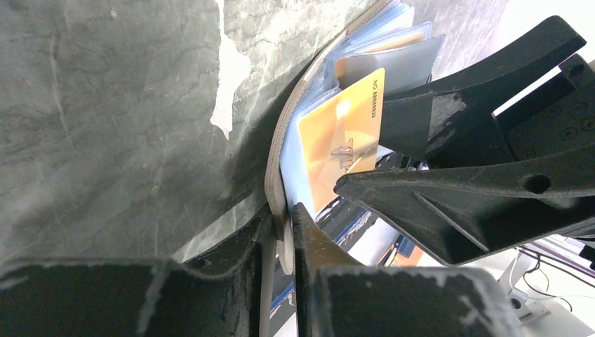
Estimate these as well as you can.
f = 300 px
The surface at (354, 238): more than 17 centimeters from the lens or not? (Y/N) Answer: Y
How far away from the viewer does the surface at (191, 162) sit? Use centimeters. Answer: Around 11.6 centimeters.
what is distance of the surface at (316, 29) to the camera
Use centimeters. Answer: It's 13.9 centimeters away.
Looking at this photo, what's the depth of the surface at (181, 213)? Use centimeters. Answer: Estimated at 12.4 centimeters.
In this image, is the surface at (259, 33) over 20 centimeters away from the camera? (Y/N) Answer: N
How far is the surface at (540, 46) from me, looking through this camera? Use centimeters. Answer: About 14.7 centimeters.
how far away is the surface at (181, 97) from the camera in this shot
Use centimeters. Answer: Roughly 10.0 centimeters.
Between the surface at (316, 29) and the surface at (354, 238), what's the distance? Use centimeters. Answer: I'd say 26.5 centimeters.
